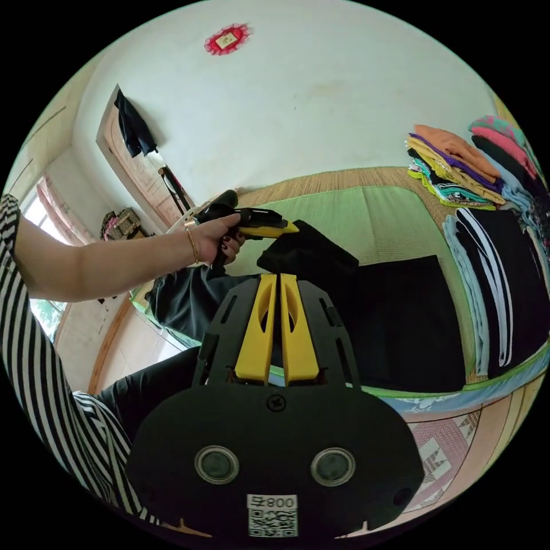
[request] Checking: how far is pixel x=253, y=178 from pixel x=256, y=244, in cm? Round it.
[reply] About 97 centimeters
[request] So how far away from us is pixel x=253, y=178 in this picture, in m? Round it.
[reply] About 1.36 meters
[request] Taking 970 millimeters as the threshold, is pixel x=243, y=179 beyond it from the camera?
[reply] Yes
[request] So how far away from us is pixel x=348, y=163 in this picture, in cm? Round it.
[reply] About 100 centimeters
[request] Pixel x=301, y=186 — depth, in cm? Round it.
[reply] About 108 centimeters
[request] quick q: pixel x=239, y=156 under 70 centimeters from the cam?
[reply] No
